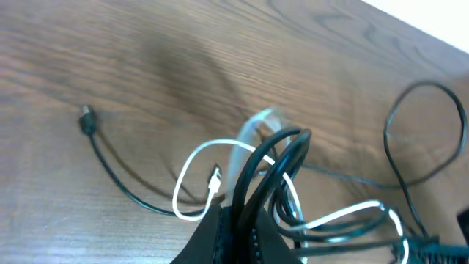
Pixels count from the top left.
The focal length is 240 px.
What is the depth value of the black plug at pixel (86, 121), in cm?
24.7 cm
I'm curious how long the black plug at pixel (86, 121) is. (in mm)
33 mm
